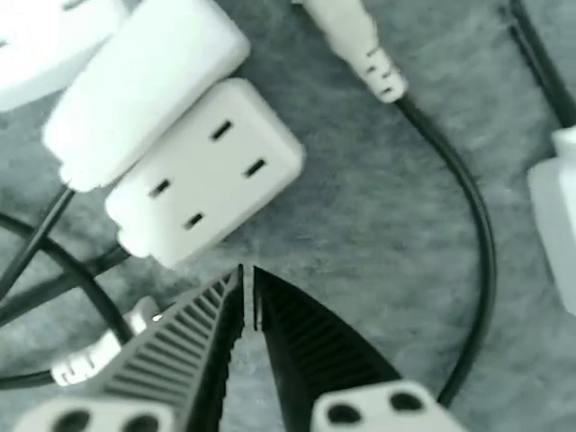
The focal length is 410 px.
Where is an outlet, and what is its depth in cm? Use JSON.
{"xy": [212, 172], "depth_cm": 9.5}
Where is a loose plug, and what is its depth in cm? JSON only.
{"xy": [355, 40], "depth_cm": 9.2}
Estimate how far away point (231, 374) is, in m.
0.130
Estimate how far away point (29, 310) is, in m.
0.125
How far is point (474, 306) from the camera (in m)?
0.121
